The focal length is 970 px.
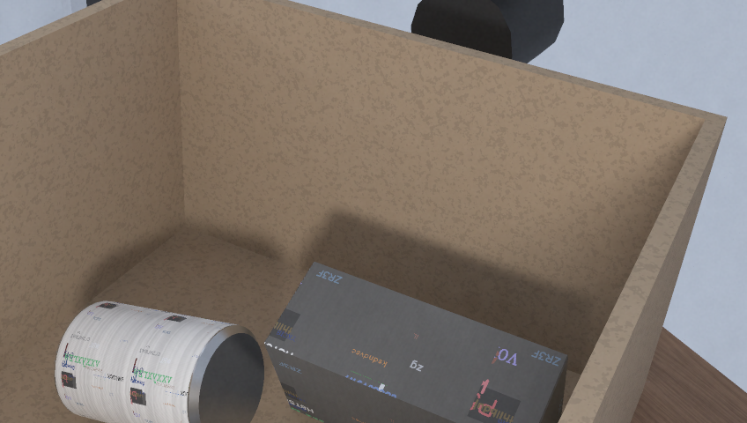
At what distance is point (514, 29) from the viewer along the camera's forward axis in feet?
2.273

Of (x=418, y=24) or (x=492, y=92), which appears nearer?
(x=492, y=92)

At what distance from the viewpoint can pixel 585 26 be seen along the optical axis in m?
3.744

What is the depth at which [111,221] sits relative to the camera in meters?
0.715

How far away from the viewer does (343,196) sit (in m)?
0.718

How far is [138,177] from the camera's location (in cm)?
72.9

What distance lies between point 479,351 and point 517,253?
0.435ft

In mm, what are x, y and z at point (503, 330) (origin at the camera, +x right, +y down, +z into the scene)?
(95, 87, 708)

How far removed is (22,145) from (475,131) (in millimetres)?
290

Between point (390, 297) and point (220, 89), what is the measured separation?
9.35 inches

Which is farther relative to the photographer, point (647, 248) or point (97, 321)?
point (97, 321)

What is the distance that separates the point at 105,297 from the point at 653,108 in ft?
1.370

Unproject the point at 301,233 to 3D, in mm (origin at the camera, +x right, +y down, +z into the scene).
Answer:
(-56, 18, 755)

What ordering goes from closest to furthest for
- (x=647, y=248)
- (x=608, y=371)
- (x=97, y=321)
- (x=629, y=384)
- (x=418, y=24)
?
(x=608, y=371) < (x=647, y=248) < (x=629, y=384) < (x=97, y=321) < (x=418, y=24)

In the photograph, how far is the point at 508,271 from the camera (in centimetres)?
68.1

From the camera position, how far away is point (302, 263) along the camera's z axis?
770mm

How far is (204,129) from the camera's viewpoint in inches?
29.57
